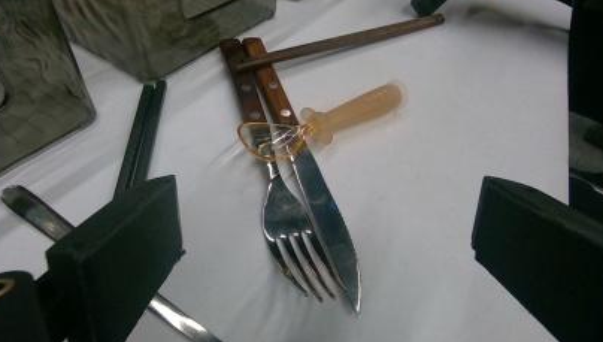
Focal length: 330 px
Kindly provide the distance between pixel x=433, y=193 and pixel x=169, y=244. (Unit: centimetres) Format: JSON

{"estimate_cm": 15.6}

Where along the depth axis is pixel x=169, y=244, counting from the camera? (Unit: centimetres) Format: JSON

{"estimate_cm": 8.2}

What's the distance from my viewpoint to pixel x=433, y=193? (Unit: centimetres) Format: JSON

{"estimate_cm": 19.1}

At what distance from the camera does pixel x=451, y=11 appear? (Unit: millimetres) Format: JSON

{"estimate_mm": 369}

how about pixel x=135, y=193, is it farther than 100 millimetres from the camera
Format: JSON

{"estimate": false}

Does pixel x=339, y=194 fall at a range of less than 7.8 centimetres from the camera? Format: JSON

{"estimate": false}

